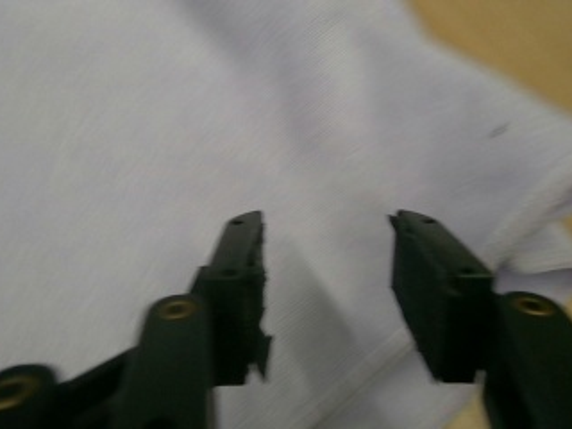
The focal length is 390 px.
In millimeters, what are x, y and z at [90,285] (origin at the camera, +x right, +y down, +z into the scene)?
(-82, 30, 164)

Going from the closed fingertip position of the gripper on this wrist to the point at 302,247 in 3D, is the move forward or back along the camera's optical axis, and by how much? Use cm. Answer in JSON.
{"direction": "forward", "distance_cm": 6.1}

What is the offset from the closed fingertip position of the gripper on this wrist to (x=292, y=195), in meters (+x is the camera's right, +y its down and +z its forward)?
(-0.009, -0.015, 0.068)

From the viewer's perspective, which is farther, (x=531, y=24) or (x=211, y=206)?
(x=531, y=24)

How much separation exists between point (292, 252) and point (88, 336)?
0.089 metres

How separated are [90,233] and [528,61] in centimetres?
25.7

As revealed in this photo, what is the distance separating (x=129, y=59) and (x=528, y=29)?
23.7 centimetres

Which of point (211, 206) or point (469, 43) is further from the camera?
point (469, 43)

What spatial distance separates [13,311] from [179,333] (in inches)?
5.14

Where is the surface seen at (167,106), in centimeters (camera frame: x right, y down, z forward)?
(-5.7, -5.2, 18.9)

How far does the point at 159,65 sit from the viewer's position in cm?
19.4

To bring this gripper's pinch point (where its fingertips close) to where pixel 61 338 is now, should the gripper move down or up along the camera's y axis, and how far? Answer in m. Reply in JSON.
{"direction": "down", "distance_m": 0.043}

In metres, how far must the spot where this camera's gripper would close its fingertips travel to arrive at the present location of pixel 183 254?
0.081

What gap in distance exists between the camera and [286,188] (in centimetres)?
18.0

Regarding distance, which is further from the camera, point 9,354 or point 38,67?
point 38,67

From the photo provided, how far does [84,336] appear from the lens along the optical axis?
0.156 meters

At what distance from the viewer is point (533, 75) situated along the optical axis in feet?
0.732

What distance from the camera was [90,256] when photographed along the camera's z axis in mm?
168

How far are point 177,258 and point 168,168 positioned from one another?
0.042 metres

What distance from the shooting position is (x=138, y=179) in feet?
0.588

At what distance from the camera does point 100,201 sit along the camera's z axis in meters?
0.175

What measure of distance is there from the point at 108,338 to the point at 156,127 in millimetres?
96

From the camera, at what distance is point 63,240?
0.169 m

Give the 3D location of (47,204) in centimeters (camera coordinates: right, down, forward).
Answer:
(-10.5, -0.4, 17.3)

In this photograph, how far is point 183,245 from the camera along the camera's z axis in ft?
0.560
